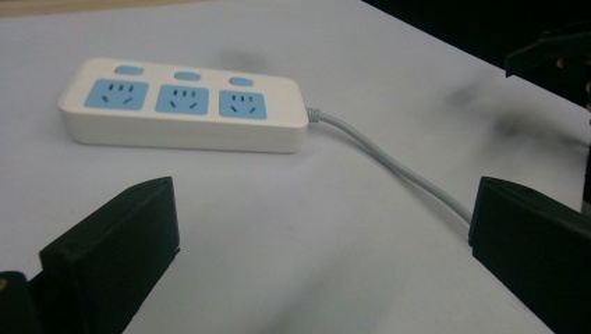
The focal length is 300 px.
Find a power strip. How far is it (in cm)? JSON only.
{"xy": [134, 103], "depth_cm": 20.1}
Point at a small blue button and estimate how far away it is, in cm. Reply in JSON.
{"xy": [239, 81], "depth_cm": 24.7}
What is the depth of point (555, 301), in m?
0.064
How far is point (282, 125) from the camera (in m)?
0.220
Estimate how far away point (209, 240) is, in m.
0.176
